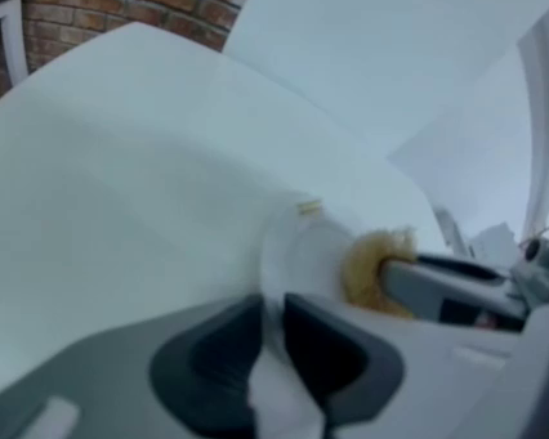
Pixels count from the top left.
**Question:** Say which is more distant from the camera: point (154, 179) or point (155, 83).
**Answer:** point (155, 83)

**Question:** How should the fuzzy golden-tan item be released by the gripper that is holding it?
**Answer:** Support it over the table, then open the jaws slowly so that it doesn't snag or drop.

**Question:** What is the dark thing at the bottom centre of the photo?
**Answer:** It is a pair of black gripper fingers.

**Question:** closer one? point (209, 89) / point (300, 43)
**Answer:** point (209, 89)

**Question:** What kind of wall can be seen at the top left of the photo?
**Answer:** It is a wall of reddish-brown brick.

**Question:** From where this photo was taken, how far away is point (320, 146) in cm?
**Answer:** 25.4

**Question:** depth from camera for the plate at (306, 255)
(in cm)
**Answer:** 15.9

